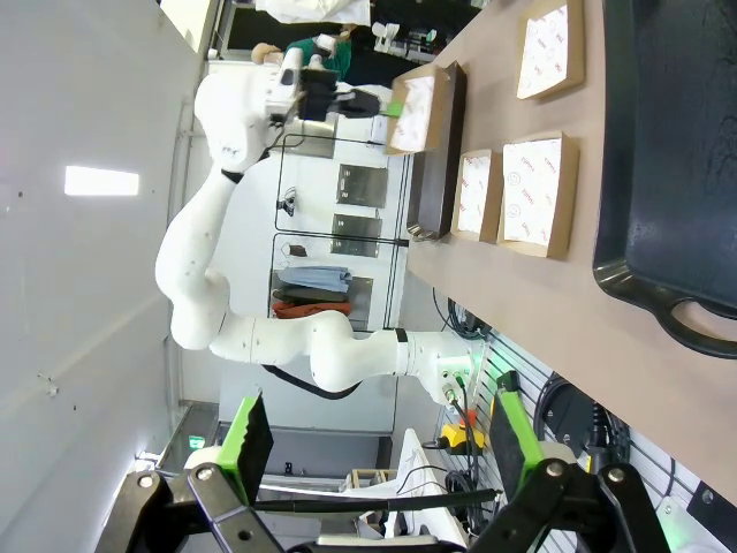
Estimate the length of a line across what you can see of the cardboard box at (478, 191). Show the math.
Real size ≈ 14.8 cm
Endpoints: (473, 239), (484, 150)
Size in pixels = √((484 - 473)² + (239 - 150)²) = 90 px
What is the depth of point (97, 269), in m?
2.39
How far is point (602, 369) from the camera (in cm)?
35.2
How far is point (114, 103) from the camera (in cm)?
229.9
